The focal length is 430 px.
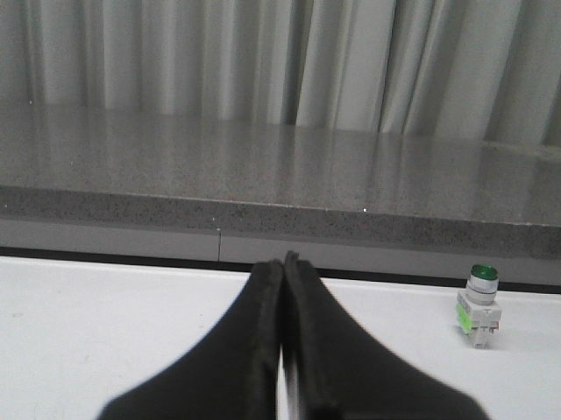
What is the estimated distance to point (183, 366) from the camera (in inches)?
2.73

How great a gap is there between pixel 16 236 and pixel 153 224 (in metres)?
0.18

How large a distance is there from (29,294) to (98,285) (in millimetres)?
68

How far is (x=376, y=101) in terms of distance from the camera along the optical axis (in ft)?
3.58

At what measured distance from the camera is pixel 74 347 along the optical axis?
0.39 m

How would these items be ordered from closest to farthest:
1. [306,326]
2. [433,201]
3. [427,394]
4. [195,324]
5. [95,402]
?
[427,394], [306,326], [95,402], [195,324], [433,201]

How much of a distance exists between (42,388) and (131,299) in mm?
135

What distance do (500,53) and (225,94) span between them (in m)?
0.69

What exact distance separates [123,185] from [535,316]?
520 mm

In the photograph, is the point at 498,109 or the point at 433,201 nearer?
the point at 433,201

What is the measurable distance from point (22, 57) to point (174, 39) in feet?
1.35

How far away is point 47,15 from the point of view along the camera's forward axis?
1054 millimetres

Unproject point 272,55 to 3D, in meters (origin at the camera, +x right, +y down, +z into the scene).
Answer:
(-0.023, -0.338, 1.078)

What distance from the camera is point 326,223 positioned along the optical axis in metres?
0.53

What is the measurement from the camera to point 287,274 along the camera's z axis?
112 mm

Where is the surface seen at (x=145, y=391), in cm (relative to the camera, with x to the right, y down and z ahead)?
(-1.9, 2.9, 6.2)

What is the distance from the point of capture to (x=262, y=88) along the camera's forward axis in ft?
3.67

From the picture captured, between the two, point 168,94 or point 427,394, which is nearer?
point 427,394

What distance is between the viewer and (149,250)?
549mm

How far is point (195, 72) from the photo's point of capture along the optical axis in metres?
1.12

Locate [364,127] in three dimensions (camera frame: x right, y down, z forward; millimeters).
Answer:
(215, -164, 1114)

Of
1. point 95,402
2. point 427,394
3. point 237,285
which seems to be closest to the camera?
point 427,394

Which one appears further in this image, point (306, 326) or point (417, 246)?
point (417, 246)
